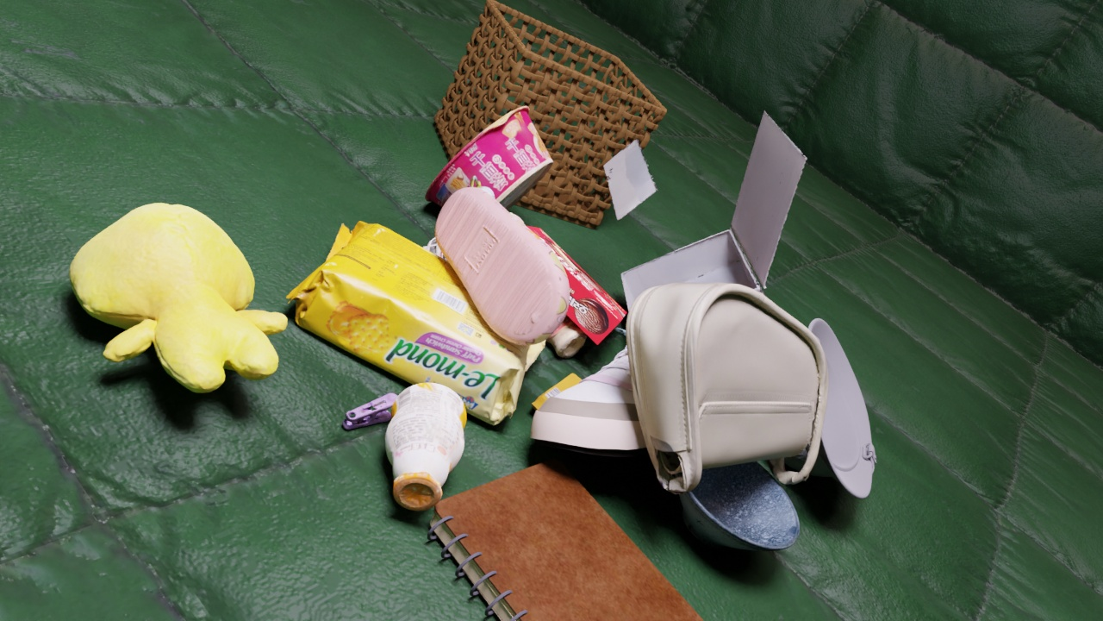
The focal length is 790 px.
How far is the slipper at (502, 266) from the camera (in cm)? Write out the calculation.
Edges: (458, 190), (550, 336)
Physical size across the view ≈ 16.9 cm
Size in the image = √((550 − 458)² + (336 − 190)²) = 173 px
Distance from the camera = focal length × physical size / size in the image = 790 × 16.9 / 173 = 77.2 cm
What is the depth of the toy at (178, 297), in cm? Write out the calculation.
Edges: (141, 206), (260, 379)
Physical size across the view ≈ 16.2 cm
Size in the image = √((260 − 141)² + (379 − 206)²) = 210 px
Distance from the camera = focal length × physical size / size in the image = 790 × 16.2 / 210 = 60.9 cm
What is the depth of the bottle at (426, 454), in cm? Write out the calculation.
Edges: (430, 382), (419, 511)
Physical size across the view ≈ 10.2 cm
Size in the image = √((430 − 419)² + (511 − 382)²) = 129 px
Distance from the camera = focal length × physical size / size in the image = 790 × 10.2 / 129 = 62.5 cm
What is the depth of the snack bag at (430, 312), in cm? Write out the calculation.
Edges: (292, 289), (517, 406)
Physical size across the view ≈ 24.8 cm
Size in the image = √((517 − 292)² + (406 − 289)²) = 254 px
Distance from the camera = focal length × physical size / size in the image = 790 × 24.8 / 254 = 77.1 cm
